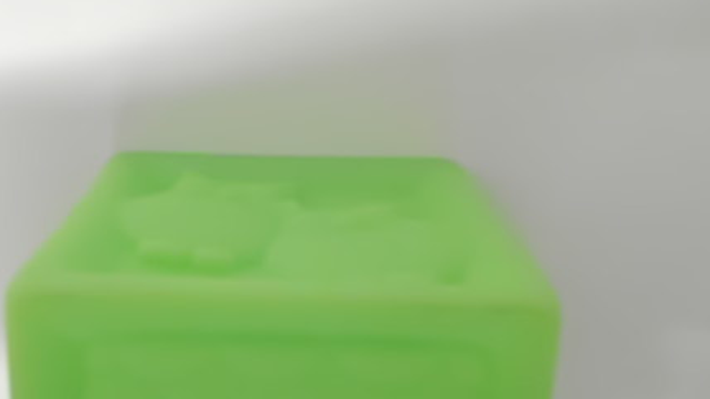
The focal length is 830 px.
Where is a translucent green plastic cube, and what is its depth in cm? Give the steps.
Position in the image: (284, 360)
Edge pixels: (12, 375), (551, 375)
Span in the image = 551 − 12 = 539 px
True span ≈ 5.3 cm
Distance from the camera = focal length × true span / span in the image = 830 × 5.3 / 539 = 8.2 cm
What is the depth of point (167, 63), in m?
0.126
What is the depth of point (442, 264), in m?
0.089
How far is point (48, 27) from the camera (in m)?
0.125
